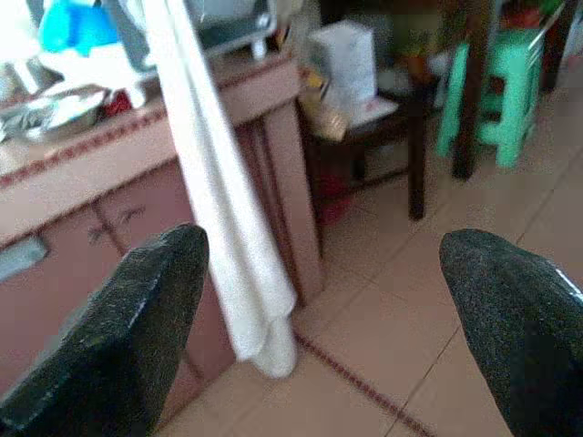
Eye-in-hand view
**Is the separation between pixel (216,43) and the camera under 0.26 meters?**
no

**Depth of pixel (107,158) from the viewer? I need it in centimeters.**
Around 52.0 centimeters.

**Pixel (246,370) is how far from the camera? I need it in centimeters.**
I'd estimate 93.1 centimeters.

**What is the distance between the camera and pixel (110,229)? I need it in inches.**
I'd say 23.6 inches.

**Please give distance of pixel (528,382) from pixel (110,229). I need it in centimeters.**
Straight line: 63.1 centimeters.

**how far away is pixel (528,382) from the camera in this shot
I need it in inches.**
Pixel (528,382) sits about 2.7 inches away.

